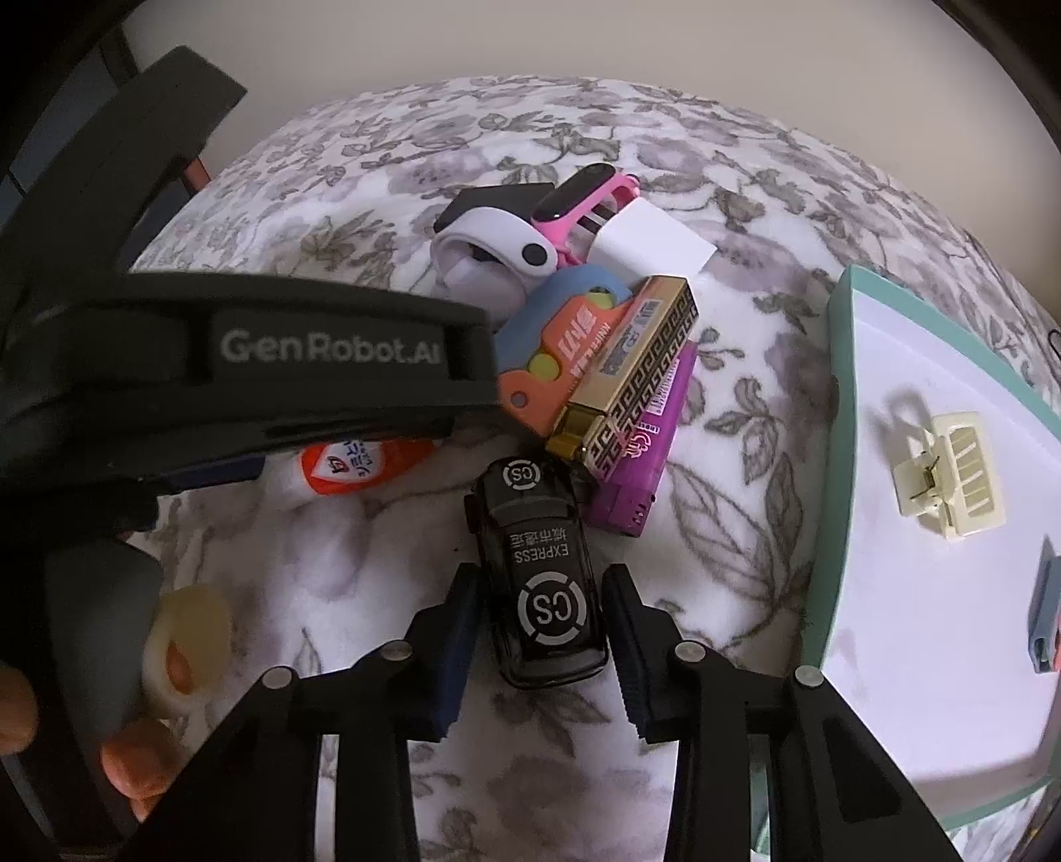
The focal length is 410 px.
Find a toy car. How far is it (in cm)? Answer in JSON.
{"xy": [521, 510], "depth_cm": 11.4}
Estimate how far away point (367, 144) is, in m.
0.280
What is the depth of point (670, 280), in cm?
13.0
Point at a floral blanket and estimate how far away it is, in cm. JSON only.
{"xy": [340, 195], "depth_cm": 23.0}
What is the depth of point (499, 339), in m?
0.129
